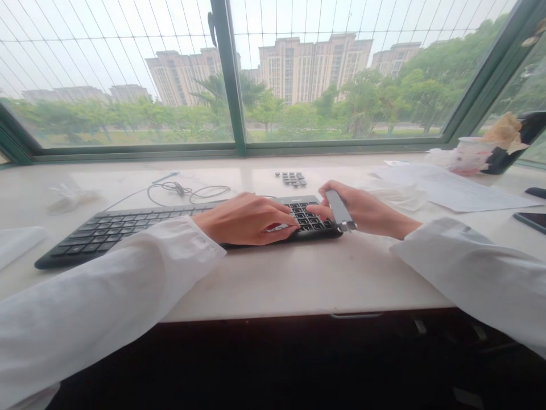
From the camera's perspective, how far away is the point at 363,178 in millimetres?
497

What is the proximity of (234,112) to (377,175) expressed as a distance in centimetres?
56.4

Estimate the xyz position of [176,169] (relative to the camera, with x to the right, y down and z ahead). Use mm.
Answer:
(-350, -173, 643)

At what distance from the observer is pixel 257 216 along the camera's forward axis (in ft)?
0.689

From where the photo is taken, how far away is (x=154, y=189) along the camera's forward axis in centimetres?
49.5

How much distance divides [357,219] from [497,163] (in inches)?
25.85

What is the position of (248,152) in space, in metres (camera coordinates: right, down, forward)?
(-0.104, -0.298, 0.762)

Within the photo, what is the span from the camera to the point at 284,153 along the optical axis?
30.49 inches

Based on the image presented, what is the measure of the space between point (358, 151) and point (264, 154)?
45.0 cm

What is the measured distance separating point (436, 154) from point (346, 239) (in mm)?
655

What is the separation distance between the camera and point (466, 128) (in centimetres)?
74.1

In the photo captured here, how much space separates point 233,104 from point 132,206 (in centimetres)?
55.1

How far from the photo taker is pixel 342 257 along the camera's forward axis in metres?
0.239

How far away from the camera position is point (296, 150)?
78.5 centimetres

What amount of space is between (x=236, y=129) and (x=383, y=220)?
67.5 centimetres

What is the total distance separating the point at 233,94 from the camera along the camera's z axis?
23.35 inches

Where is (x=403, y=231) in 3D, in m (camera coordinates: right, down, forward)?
(0.151, 0.040, 0.204)

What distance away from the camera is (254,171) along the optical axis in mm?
591
